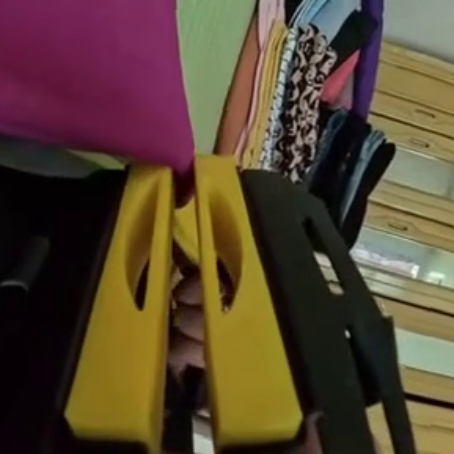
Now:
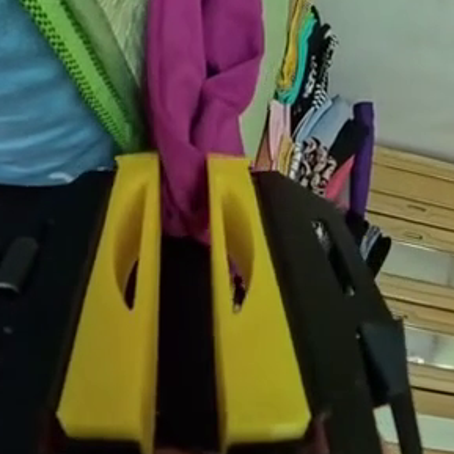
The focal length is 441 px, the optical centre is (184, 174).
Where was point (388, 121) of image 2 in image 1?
[399, 15]
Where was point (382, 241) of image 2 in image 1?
[385, 147]
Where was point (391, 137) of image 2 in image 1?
[402, 33]
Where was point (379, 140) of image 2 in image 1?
[388, 36]
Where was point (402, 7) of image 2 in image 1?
out of view
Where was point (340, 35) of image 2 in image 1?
out of view
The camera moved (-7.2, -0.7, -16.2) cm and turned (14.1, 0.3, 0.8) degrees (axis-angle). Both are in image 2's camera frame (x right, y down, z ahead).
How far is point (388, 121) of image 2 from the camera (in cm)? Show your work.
In image 1: (399, 15)
Lens distortion: too large to triangulate
Depth ≈ 211.1 cm
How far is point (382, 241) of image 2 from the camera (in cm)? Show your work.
In image 1: (385, 147)
Lens distortion: too large to triangulate
Depth ≈ 160.9 cm
